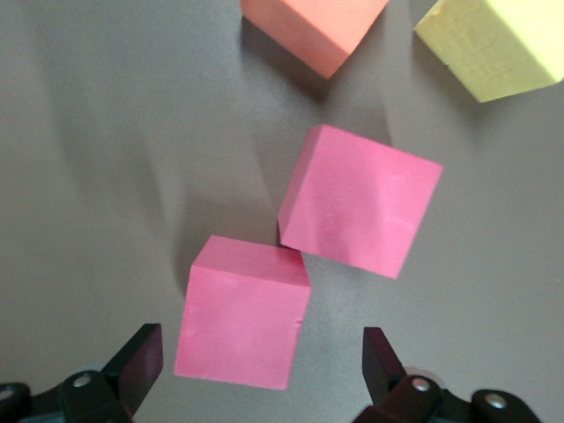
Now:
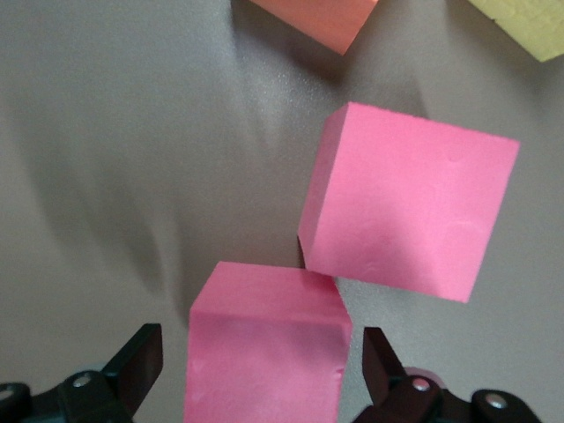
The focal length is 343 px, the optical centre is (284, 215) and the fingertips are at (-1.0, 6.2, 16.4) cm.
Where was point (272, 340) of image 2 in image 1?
[250, 296]
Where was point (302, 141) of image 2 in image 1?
[288, 145]
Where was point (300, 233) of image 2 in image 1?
[279, 218]
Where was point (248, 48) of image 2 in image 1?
[251, 65]
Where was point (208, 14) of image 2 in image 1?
[222, 34]
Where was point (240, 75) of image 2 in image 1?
[243, 86]
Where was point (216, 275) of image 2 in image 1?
[210, 245]
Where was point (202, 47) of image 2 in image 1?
[214, 59]
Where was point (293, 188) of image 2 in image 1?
[277, 181]
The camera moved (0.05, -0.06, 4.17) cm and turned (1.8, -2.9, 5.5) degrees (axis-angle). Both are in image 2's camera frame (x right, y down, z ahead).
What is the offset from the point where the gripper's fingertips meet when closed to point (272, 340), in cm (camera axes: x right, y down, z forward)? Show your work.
Match in image 1: (250, 296)
Lens distortion: small
Corrected for the turn = (250, 296) rotated by (-1.8, 2.9, -5.5) degrees = (276, 309)
Shift in y = 309 - 340 = -31 px
Pixels from centre = 309 - 215 = 94 px
Depth = (focal length * move down - pixels from centre * move ahead) / shift = (343 * (-0.06) - 94 * 4.17) / (-31) = (-20.58 - 391.98) / (-31) = -412.56 / (-31) = 13.3 cm
Right of the camera = (x - centre x) * depth / focal length = (272 - 284) * 13.3 / 343 = -0.5 cm
Down from the camera = (y - centre y) * depth / focal length = (340 - 215) * 13.3 / 343 = 4.8 cm
From the fingertips = (right, down, depth) - fingertips = (-0.5, 4.8, 13.3) - (-1.0, 6.2, 16.4) = (0.5, -1.4, -3.1) cm
If I closed now, would that point be between the fingertips? maybe
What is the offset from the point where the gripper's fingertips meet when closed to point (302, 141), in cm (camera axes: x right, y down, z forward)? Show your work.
Match in image 1: (288, 145)
Lens distortion: small
Corrected for the turn = (288, 145) rotated by (-1.8, 2.9, -5.5) degrees = (299, 155)
Shift in y = 155 - 141 = 14 px
Pixels from centre = 155 - 215 = -60 px
Depth = (focal length * move down - pixels from centre * move ahead) / shift = (343 * (-0.06) - (-60) * 4.17) / 14 = (-20.58 - (-250.2)) / 14 = 229.62 / 14 = 16.4 cm
Right of the camera = (x - centre x) * depth / focal length = (302 - 284) * 16.4 / 343 = 0.9 cm
Down from the camera = (y - centre y) * depth / focal length = (141 - 215) * 16.4 / 343 = -3.5 cm
From the fingertips = (right, down, depth) - fingertips = (0.9, -3.5, 16.4) - (-1.0, 6.2, 16.4) = (1.9, -9.7, 0.0) cm
If I closed now, would that point be between the fingertips? no
